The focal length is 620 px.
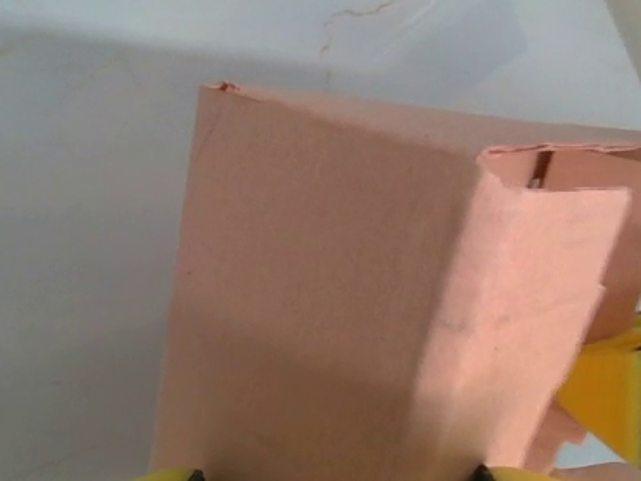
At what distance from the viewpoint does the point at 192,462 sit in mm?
94

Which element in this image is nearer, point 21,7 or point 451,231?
point 451,231

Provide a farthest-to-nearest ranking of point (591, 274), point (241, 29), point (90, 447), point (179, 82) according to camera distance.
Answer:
point (241, 29) → point (179, 82) → point (90, 447) → point (591, 274)

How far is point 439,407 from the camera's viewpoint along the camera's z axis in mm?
72

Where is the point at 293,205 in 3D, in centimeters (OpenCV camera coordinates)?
(-0.3, -0.4, 7.7)

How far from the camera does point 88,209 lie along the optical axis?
0.193 m

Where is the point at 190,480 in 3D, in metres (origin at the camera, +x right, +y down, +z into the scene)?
(-0.018, 0.034, 0.085)

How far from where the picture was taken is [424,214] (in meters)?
0.067

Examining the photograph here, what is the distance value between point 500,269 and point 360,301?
1.7 cm

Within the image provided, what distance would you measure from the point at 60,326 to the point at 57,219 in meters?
0.033

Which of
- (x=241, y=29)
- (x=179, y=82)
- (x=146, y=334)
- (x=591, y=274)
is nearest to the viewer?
(x=591, y=274)

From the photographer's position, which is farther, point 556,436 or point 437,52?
point 437,52

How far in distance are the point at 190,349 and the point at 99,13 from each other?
0.569 ft

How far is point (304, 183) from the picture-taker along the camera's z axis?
0.248 feet

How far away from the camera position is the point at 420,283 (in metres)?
0.069

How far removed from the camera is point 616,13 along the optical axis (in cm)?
71.8

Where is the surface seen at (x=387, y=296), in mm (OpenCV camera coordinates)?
(8, 6, 71)

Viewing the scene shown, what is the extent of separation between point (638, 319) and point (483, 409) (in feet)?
0.486

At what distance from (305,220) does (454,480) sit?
1.62 inches

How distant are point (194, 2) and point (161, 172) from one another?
0.275 feet

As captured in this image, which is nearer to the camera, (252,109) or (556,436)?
(252,109)

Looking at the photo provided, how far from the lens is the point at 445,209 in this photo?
0.066 meters

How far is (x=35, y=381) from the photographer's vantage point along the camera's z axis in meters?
0.164
